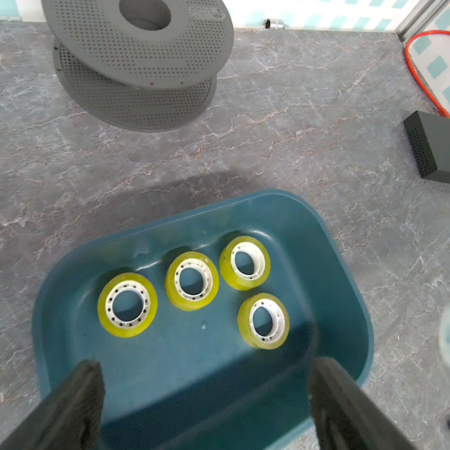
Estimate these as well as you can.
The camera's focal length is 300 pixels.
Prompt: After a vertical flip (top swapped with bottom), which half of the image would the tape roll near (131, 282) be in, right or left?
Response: Left

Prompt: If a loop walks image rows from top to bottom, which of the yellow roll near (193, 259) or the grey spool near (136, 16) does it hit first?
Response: The grey spool

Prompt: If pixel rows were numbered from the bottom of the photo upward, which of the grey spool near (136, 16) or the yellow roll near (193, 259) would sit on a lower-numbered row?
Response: The yellow roll

